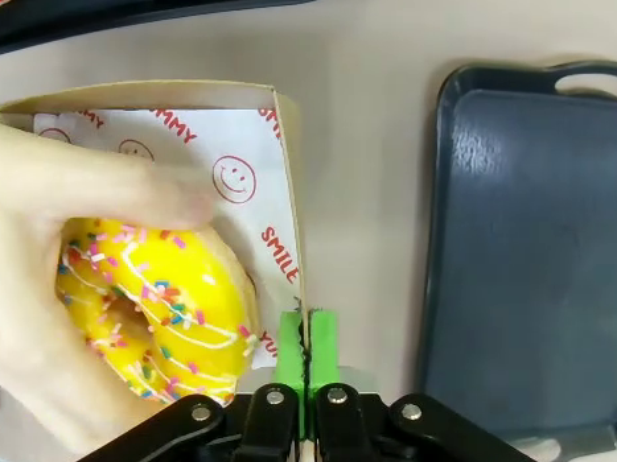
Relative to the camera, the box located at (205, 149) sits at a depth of 0.147 metres.
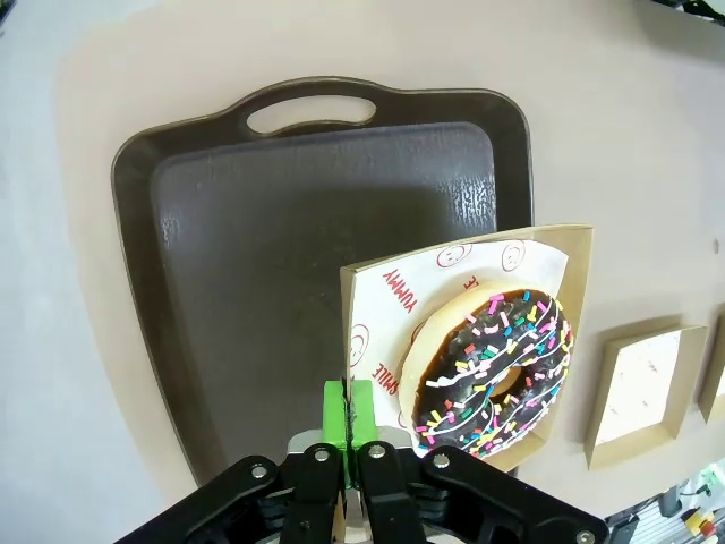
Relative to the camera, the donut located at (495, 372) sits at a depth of 0.164 metres.
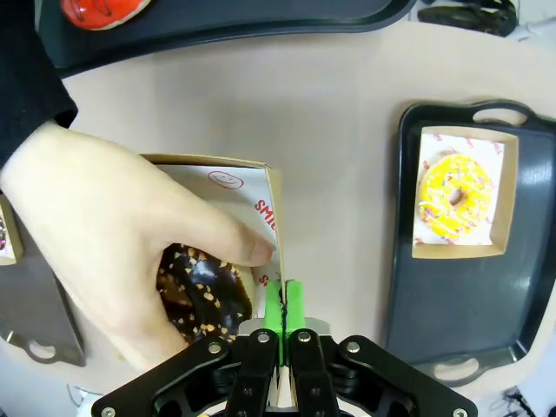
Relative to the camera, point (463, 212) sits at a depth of 0.310 metres.
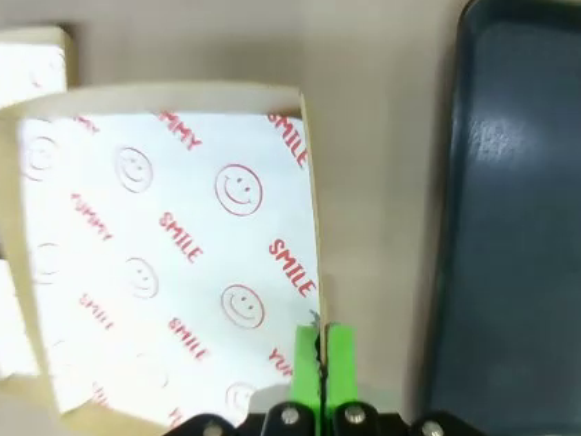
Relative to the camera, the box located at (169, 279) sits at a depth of 0.157 metres.
